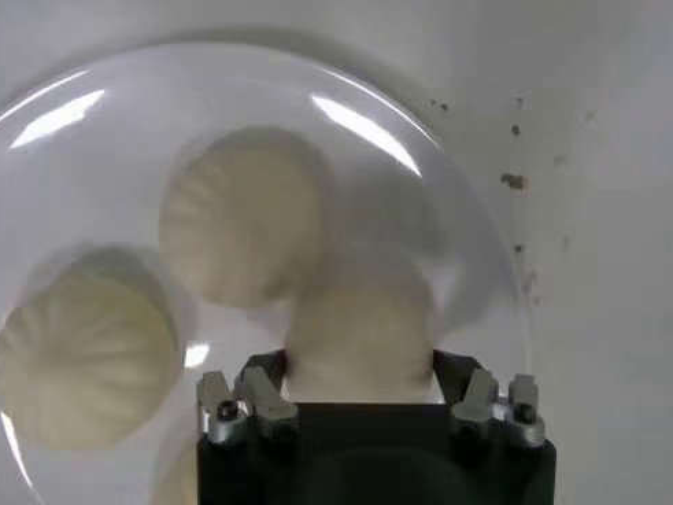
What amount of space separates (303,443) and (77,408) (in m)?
0.123

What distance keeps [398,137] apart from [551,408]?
17.8 cm

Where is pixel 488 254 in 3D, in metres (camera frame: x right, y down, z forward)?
(0.079, 0.001, 0.234)

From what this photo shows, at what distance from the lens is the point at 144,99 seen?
21.5cm

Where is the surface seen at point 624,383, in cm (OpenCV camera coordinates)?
(17.1, 7.8, 26.3)

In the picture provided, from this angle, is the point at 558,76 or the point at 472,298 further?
the point at 558,76

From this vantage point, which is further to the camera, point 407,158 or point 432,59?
point 432,59

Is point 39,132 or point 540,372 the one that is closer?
point 39,132

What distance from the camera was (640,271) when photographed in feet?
0.865

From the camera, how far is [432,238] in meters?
0.234

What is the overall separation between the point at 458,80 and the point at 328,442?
0.674 ft

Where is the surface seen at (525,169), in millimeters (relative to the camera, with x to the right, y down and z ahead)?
(109, -48, 257)

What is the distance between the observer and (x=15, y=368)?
0.203m

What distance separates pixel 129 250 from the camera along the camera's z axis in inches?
9.14

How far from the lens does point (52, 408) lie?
201 millimetres

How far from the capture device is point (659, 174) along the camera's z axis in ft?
0.870

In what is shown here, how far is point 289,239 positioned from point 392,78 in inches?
4.28

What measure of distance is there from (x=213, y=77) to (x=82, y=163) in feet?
0.257

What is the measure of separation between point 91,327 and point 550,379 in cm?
24.7

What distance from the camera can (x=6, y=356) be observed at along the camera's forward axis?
205 millimetres

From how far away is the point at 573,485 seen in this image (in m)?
0.260
